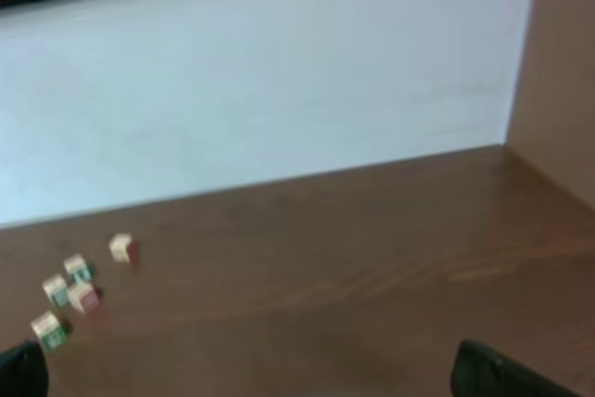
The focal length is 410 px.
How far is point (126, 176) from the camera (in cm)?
81.1
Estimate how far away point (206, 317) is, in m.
0.56
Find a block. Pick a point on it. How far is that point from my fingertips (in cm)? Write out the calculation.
Where the fingertips would meet: at (241, 376), depth ~ 9.5 cm
Block: at (48, 328), depth ~ 54.6 cm
Forward = object depth - fingertip depth = 54.6 - 9.5 = 45.1 cm
Right of the fingertips ~ -26.0 cm
Down from the fingertips ~ 10.2 cm
Total distance = sqrt(forward**2 + right**2 + down**2) = sqrt(45.1**2 + (-26.0)**2 + 10.2**2) = 53.0 cm
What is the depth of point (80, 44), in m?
0.68
